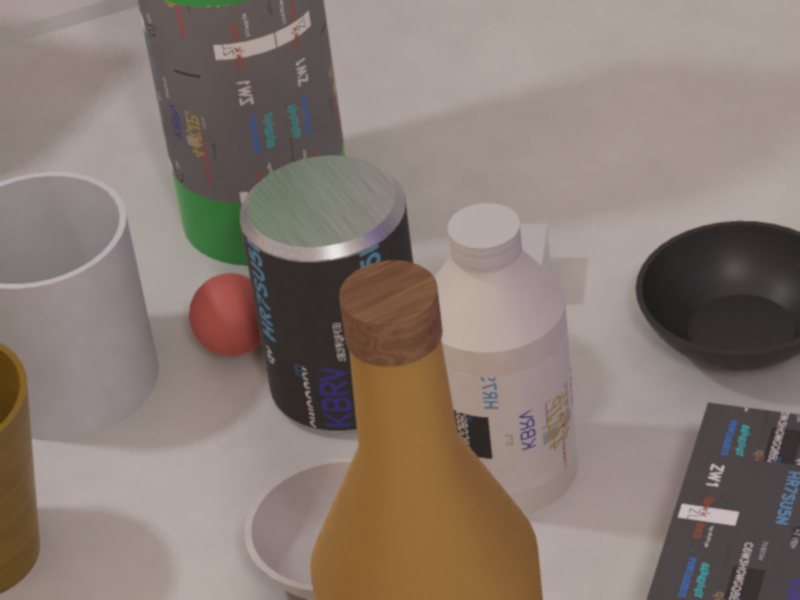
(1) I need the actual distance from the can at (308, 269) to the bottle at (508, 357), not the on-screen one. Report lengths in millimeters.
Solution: 103 mm
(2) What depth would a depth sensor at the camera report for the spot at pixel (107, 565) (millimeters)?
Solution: 1109 mm
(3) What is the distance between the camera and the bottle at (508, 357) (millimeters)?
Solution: 1048 mm
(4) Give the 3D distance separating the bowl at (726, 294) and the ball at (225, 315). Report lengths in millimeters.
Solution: 238 mm
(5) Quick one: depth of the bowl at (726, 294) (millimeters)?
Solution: 1200 mm
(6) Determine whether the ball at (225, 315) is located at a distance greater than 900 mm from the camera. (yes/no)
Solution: yes
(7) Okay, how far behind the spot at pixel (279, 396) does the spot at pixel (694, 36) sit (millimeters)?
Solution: 215 mm
